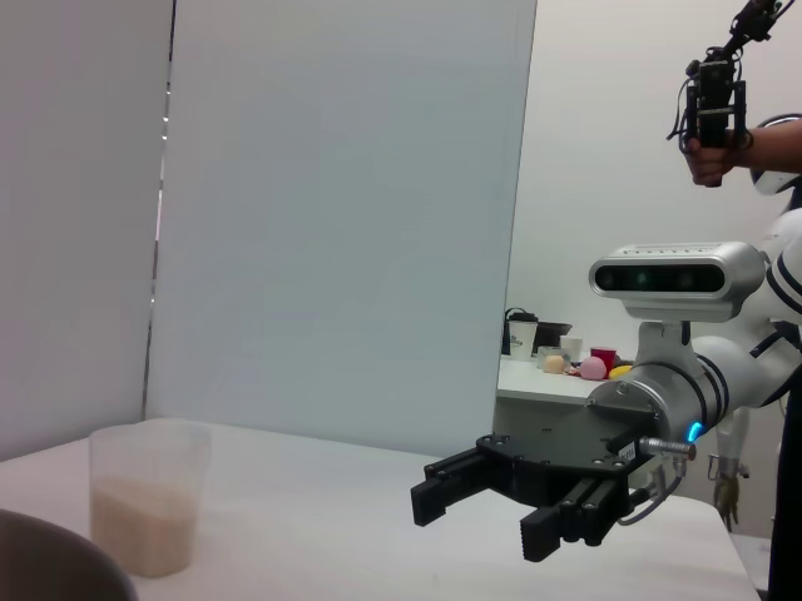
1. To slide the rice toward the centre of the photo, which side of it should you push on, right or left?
Left
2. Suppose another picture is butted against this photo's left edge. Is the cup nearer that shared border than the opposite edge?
Yes
